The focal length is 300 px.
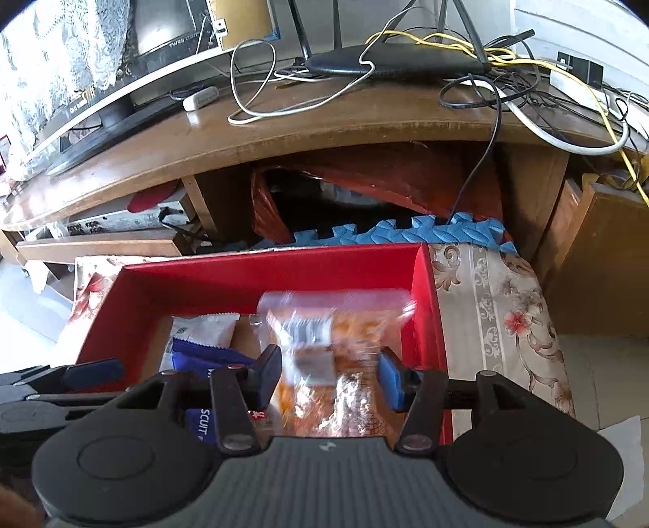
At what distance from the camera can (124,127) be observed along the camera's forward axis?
42.1cm

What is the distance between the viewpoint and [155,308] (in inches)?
11.32

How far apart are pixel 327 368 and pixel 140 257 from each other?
0.32 meters

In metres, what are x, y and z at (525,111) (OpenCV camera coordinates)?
(0.184, -0.159, 0.202)

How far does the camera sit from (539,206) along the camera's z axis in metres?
0.32

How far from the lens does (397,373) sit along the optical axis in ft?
0.34

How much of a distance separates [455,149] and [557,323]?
0.27 meters

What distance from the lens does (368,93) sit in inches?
10.70

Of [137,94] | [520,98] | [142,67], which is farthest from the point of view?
[137,94]

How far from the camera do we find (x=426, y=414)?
68mm

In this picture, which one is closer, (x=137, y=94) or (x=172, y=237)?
(x=172, y=237)

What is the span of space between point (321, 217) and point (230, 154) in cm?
16.3

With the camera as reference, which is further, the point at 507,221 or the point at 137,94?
the point at 137,94

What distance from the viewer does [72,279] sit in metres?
0.62

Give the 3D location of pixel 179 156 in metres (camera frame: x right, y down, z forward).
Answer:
(-0.144, -0.123, 0.254)

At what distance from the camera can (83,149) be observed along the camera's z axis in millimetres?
442

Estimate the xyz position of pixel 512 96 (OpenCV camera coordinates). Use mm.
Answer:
(163, -164, 191)

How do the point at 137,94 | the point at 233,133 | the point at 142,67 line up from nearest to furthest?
the point at 233,133 → the point at 142,67 → the point at 137,94

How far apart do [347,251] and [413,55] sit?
288mm

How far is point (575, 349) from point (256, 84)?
65.1cm

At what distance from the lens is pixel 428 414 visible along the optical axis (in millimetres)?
67

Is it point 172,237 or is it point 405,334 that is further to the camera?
point 172,237

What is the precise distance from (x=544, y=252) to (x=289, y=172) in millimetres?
354
